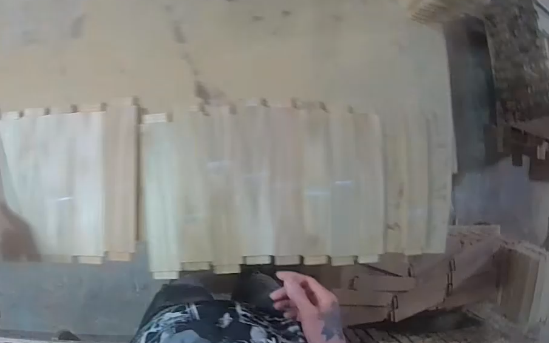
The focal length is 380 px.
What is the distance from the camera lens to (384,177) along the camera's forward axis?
0.589 metres

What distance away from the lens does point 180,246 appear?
1.702 feet

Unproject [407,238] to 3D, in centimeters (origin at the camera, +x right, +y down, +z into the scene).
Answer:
(23.0, 10.3, 59.9)

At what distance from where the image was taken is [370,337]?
1.237 metres

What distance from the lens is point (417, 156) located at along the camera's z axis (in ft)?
1.972

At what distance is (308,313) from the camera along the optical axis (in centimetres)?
48.9

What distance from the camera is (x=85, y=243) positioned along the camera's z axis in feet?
1.601

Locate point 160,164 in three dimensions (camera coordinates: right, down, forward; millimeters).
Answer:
(-161, -11, 513)

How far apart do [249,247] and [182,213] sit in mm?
110

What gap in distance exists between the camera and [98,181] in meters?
0.496

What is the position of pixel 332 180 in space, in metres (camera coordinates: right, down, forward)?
(0.089, 0.013, 0.569)

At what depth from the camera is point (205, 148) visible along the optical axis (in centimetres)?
52.6

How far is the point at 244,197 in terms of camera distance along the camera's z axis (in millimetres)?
535
